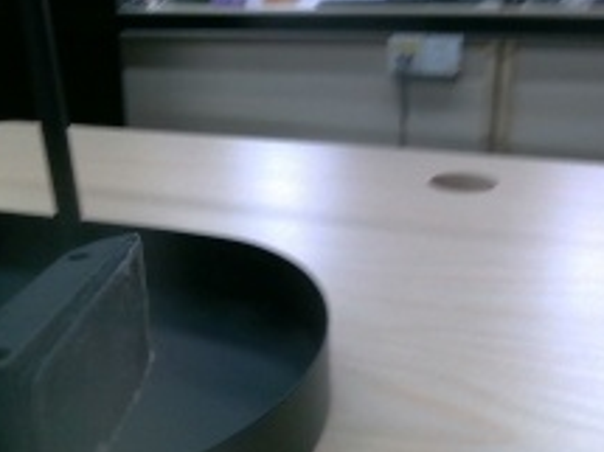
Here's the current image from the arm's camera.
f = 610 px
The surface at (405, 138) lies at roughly 142.0 centimeters from the camera.
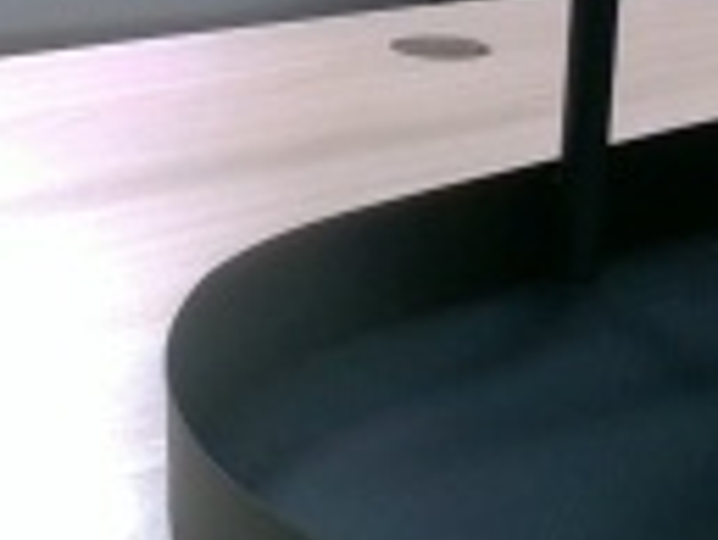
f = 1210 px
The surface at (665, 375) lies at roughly 28.8 centimeters from the camera.
